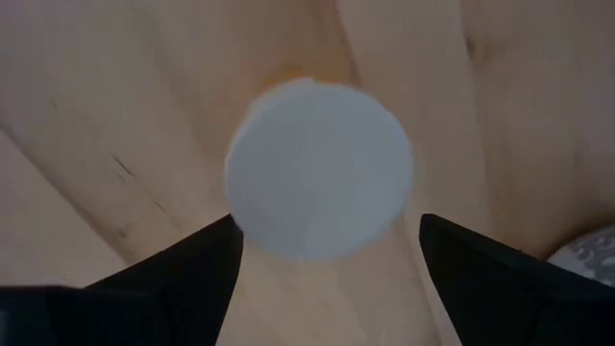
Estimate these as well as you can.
How broad is the white cap, in cm? Number only.
Answer: 4.7
Compute the depth of the white cap in camera coordinates. Report lengths in cm. Number only.
Answer: 7.6
